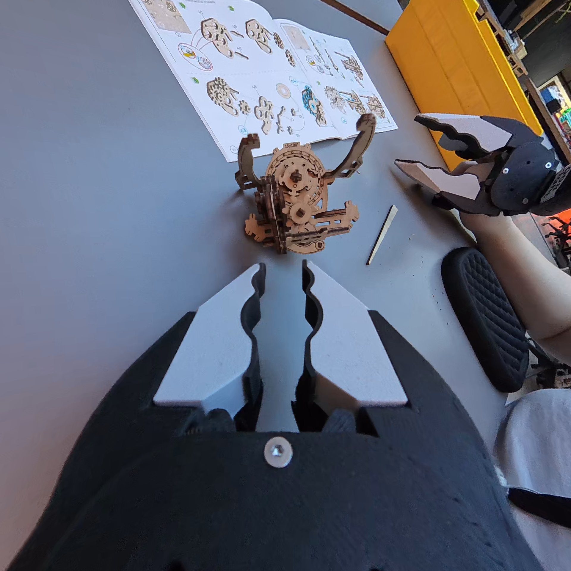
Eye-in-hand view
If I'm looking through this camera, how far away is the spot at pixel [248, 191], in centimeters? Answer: 17.4 cm
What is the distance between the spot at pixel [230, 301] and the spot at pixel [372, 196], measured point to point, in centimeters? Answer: 22.8 cm
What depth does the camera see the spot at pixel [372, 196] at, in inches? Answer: 10.4 in
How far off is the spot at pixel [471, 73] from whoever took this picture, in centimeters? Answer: 35.7 cm
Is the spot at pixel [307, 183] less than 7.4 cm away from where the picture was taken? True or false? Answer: false
